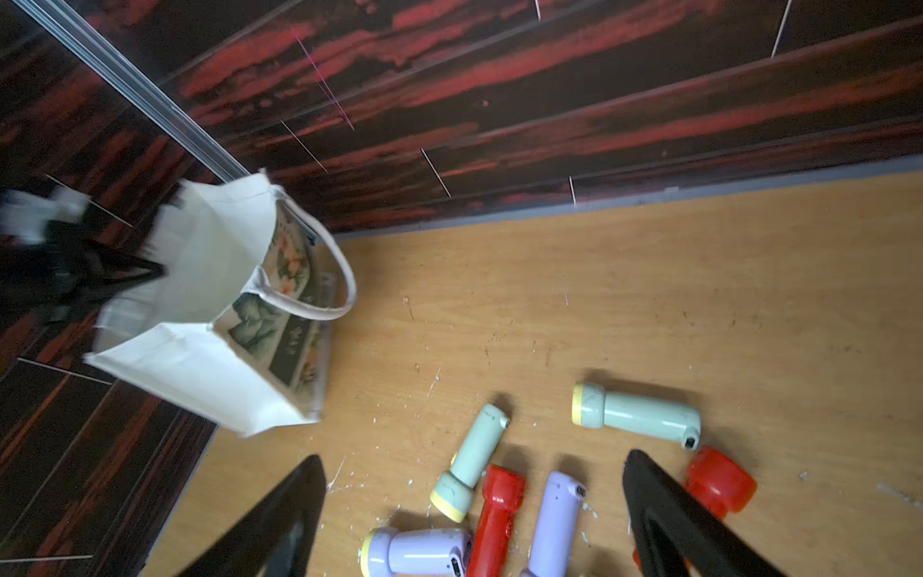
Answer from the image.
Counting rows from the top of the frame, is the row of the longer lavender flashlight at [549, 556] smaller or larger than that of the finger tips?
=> Larger.
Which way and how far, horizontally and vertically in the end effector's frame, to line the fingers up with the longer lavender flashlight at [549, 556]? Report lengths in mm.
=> 76 millimetres right, then 257 millimetres down.
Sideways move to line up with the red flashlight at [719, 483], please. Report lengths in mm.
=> 214 millimetres right.
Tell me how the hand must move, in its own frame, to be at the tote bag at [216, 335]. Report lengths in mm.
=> 263 millimetres left, then 104 millimetres down, then 216 millimetres forward.
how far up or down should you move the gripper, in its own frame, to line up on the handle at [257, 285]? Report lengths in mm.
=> 72 millimetres down.
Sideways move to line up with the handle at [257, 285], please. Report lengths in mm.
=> 236 millimetres left.
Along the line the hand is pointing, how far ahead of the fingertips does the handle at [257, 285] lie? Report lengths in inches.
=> 10.3 inches.
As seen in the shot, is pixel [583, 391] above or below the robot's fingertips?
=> Above.
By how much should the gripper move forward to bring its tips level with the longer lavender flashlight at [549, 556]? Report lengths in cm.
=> 10.5 centimetres.
